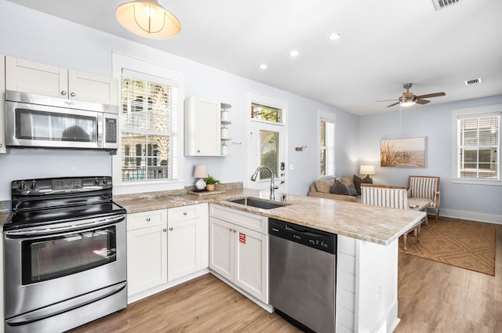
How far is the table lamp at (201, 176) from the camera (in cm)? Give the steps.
Edge pixels: (200, 164), (200, 190)
True size ≈ 34.0 cm
Size in the image = 190 - 164 = 26 px
Focal length ≈ 240 px
Depth = focal length · true size / size in the image = 240 · 34.0 / 26 = 313.8 cm
